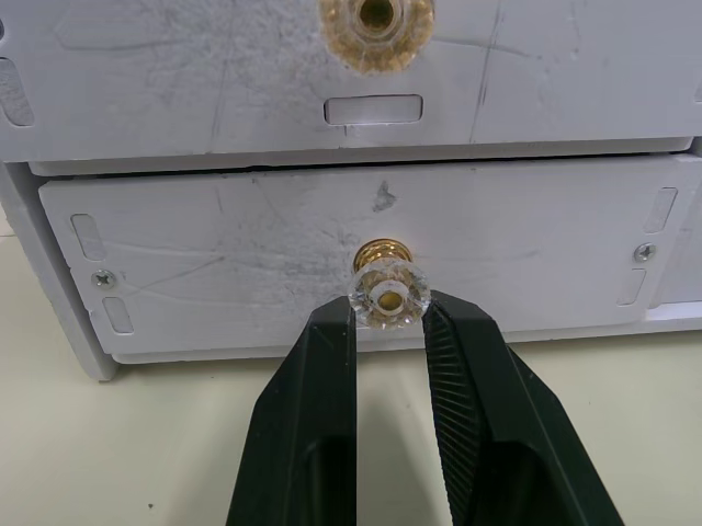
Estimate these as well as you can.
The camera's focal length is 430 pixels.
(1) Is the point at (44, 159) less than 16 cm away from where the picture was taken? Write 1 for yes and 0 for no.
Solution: 1
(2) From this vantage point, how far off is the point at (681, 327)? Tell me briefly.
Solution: Looks like 12.2 cm.
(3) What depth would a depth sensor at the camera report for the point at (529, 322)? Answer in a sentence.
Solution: I'd estimate 11.6 cm.
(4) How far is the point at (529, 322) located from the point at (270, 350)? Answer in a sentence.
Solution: The distance is about 7.1 cm.
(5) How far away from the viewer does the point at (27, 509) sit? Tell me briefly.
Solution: 9.3 cm from the camera.
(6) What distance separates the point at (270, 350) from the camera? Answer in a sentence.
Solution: It's about 11.8 cm away.
